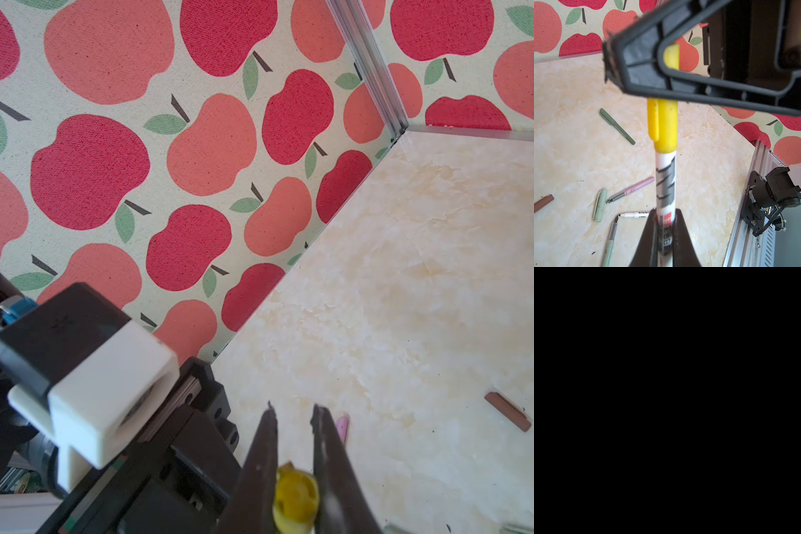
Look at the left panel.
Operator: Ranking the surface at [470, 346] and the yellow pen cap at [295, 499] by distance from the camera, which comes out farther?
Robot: It's the surface at [470, 346].
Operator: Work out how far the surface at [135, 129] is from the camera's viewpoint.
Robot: The camera is 51.1 cm from the surface at [135, 129].
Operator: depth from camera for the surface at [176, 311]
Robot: It's 67.1 cm away.
